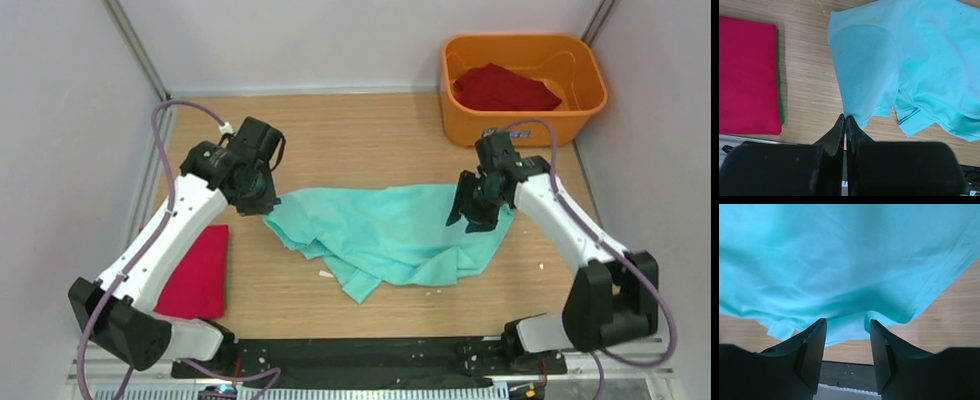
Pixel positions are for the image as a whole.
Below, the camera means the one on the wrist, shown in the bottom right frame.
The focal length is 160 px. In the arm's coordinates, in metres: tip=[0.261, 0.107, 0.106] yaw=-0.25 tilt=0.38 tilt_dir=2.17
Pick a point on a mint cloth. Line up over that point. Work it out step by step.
Mint cloth: pixel (841, 253)
Going straight down, the gripper lands at: (866, 278)
Gap right in the image ≈ -0.037 m
Gap up in the image ≈ 0.030 m
Image right, in the arm's axes = (cos(yaw), sin(yaw)) = (cos(-0.25), sin(-0.25)) = (0.969, -0.247)
Image up, in the arm's axes = (-sin(yaw), cos(yaw)) = (0.247, 0.969)
Move = gap right × image right + gap up × image up = -0.037 × (0.969, -0.247) + 0.030 × (0.247, 0.969) = (-0.028, 0.038) m
New position = tip + move = (0.261, 0.107) + (-0.028, 0.038) = (0.233, 0.145) m
Distance to move = √((-0.028)² + 0.038²) = 0.047 m
Lined up already (within 0.02 m)? 0.047 ≥ 0.02, so no
